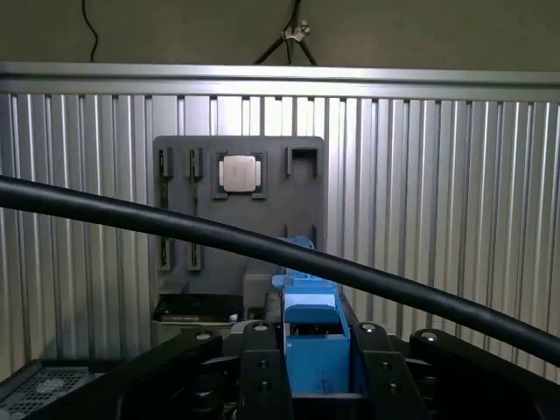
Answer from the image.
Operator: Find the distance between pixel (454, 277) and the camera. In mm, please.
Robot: 444
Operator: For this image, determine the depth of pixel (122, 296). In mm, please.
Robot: 433
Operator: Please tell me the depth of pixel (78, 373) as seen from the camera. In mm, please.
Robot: 418
